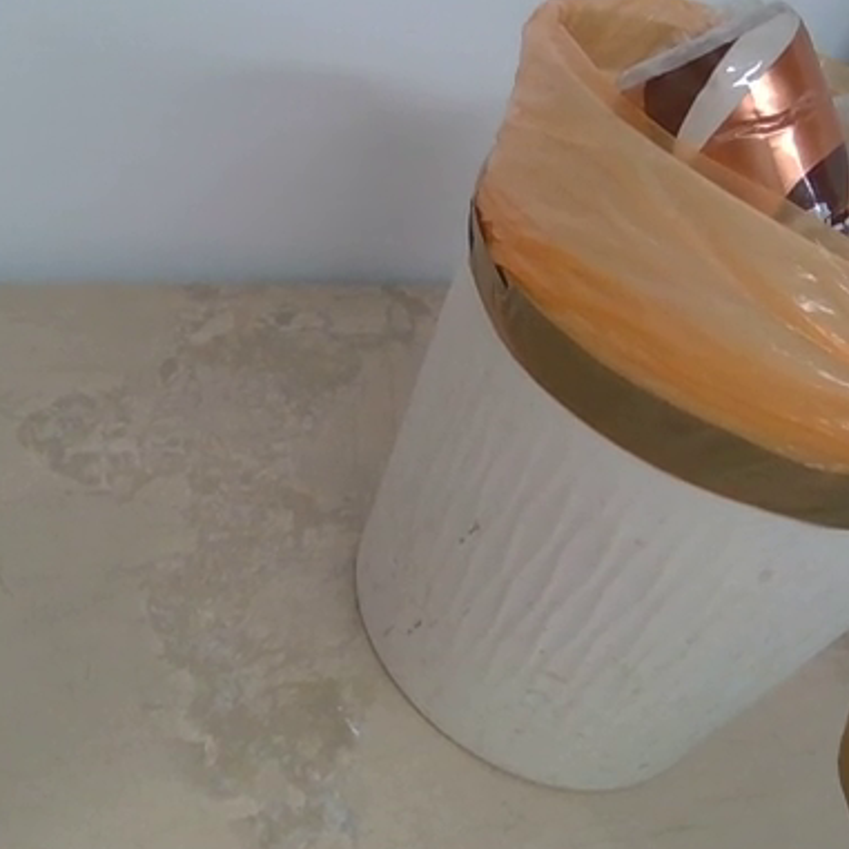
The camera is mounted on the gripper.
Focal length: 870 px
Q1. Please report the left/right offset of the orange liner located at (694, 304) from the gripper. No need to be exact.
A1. Best guess: 9 centimeters to the right.

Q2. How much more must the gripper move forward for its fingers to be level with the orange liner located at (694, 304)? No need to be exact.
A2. The orange liner located at (694, 304) is 18 centimeters ahead.

